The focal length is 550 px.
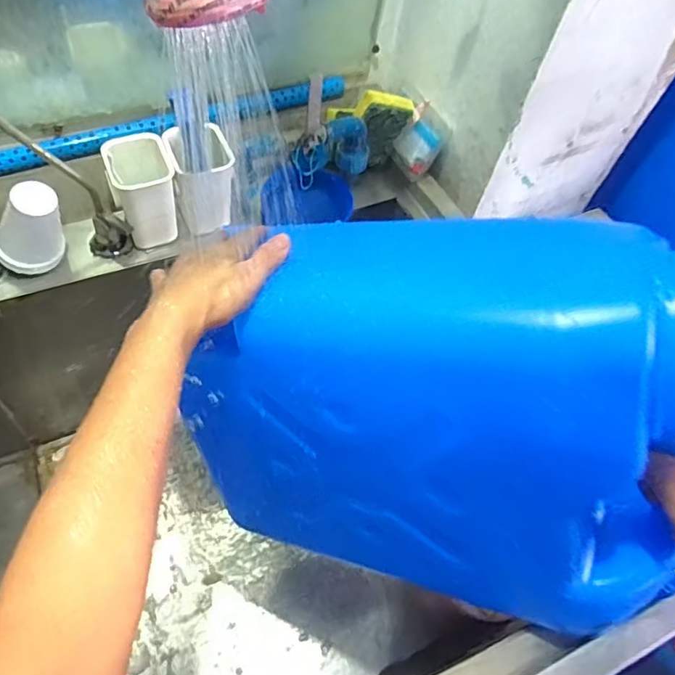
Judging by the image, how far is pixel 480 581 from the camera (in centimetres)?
48.7

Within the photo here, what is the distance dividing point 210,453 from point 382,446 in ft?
0.67

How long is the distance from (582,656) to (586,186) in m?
0.67

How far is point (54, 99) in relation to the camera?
627 mm

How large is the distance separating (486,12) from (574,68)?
11.9cm

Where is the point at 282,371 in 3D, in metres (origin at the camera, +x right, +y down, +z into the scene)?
(-0.043, 0.025, 0.420)

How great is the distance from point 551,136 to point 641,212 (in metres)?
0.43

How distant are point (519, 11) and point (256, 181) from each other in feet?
1.18

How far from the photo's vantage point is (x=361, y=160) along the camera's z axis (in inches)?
29.99

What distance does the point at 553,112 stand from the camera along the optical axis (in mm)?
672

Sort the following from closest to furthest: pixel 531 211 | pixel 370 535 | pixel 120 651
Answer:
pixel 120 651, pixel 370 535, pixel 531 211

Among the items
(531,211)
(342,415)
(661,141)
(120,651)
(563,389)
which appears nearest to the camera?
(120,651)

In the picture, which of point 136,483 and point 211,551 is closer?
point 136,483

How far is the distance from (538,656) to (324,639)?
17.23 inches

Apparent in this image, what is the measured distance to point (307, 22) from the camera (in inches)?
27.81

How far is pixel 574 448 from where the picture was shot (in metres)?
0.37

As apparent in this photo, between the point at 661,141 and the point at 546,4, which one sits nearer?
the point at 546,4

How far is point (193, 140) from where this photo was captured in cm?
65.5

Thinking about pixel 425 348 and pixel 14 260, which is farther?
pixel 14 260

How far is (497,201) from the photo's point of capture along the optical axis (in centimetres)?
78.6

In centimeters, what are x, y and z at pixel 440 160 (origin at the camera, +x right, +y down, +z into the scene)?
(14.6, -25.7, 79.1)

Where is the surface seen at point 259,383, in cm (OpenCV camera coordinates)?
(-6.4, 3.6, 44.1)

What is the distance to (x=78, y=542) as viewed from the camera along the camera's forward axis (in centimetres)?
26.8
